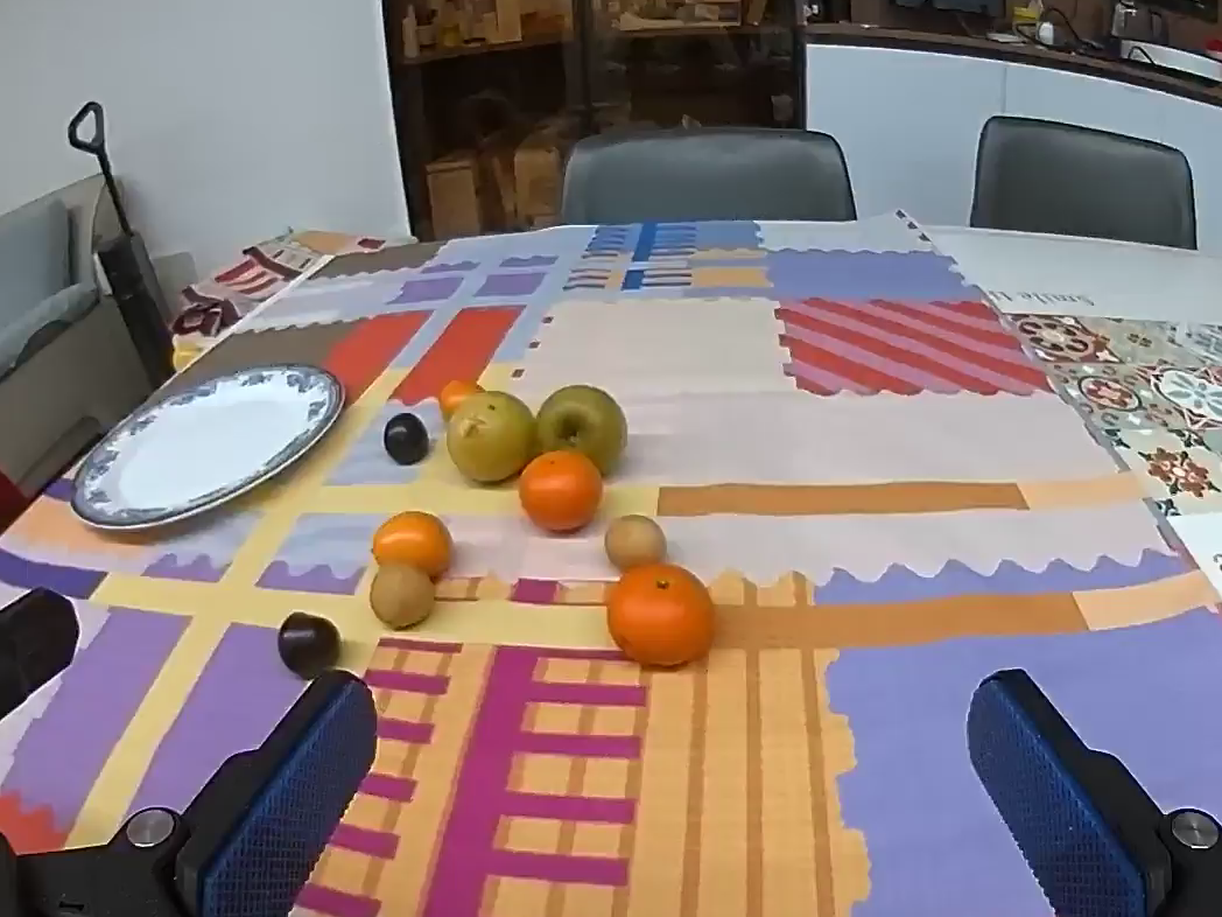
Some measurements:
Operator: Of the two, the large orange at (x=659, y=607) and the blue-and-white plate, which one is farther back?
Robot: blue-and-white plate
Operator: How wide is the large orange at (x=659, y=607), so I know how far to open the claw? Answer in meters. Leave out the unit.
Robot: 0.04
